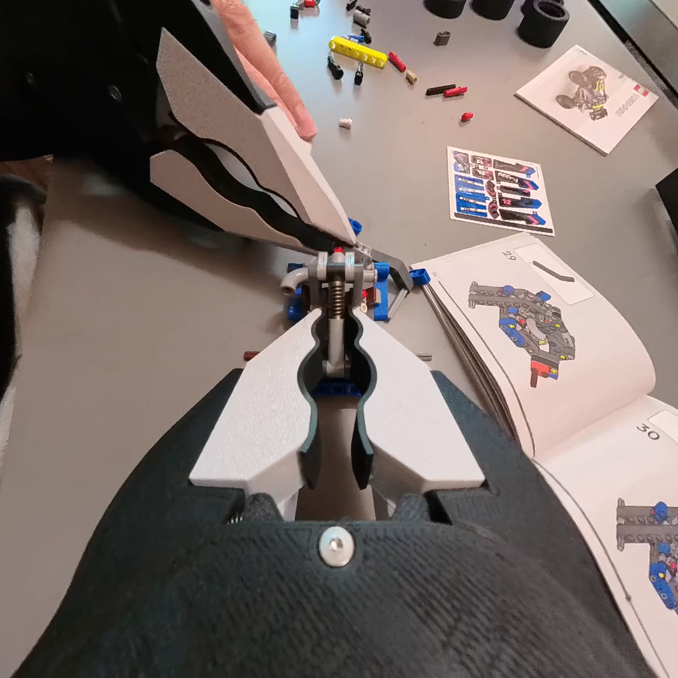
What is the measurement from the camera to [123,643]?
0.039 metres

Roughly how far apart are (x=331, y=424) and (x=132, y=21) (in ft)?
0.595

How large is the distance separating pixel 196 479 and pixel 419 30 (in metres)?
0.447

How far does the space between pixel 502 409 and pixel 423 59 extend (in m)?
0.339

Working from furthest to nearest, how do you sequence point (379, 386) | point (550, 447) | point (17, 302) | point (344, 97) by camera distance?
1. point (344, 97)
2. point (17, 302)
3. point (550, 447)
4. point (379, 386)

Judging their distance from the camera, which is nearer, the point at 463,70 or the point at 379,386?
the point at 379,386

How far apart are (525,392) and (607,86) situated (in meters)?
0.370

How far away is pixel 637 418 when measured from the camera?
0.177 meters

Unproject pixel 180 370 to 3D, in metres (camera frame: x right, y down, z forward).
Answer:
(-0.086, 0.017, 0.160)

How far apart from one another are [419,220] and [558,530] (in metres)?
0.207

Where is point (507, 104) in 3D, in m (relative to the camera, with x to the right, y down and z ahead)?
(0.162, -0.225, 0.286)

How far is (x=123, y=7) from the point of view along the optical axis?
0.102 meters

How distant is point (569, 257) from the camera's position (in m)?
0.226

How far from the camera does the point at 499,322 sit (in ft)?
0.601

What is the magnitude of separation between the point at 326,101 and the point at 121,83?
186 millimetres

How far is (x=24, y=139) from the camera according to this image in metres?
0.200

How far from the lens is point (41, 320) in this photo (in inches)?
6.27

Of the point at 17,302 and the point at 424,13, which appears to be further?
the point at 424,13

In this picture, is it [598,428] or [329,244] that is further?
[598,428]

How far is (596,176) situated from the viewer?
0.871 feet

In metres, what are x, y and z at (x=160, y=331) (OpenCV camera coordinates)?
(-0.100, -0.004, 0.166)

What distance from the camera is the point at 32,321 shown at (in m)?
0.158

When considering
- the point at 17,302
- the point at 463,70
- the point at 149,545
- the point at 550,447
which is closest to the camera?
the point at 149,545
